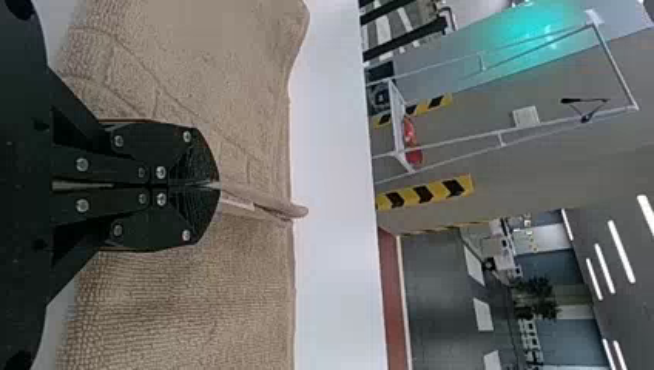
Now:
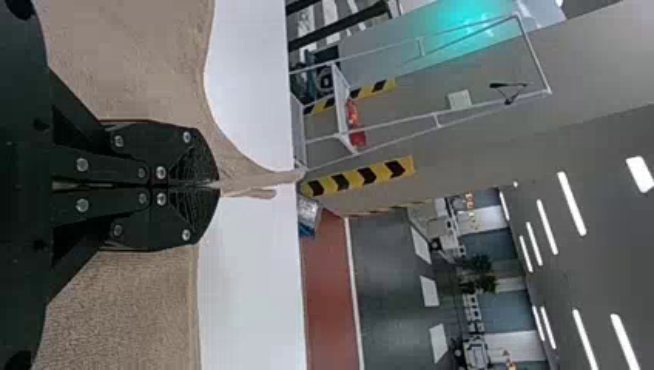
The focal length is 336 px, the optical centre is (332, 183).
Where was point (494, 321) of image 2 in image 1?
[555, 351]
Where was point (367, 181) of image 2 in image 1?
[423, 199]
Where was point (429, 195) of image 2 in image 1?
[490, 216]
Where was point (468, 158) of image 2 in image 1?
[535, 178]
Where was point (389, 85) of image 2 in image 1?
[446, 101]
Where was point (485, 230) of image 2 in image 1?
[544, 250]
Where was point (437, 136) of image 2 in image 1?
[501, 155]
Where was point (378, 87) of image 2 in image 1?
[435, 103]
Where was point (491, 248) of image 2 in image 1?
[551, 271]
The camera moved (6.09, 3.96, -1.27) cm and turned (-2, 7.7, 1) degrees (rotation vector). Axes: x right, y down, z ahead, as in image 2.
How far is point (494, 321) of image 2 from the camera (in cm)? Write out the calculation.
Same point in image 1: (555, 351)
Lens distortion: small
Corrected for the turn = (555, 351) rotated by (2, -7.7, -1) degrees = (495, 322)
Disparity in x = 495 − 494 = 1 px, too small to triangulate
Depth by eye ≈ 1187.8 cm
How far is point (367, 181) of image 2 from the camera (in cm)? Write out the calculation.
Same point in image 1: (423, 199)
Lens distortion: small
Corrected for the turn = (423, 199) rotated by (2, -7.7, -1) degrees = (376, 186)
Disparity in x = 376 − 367 = 9 px, too small to triangulate
Depth by eye ≈ 223.2 cm
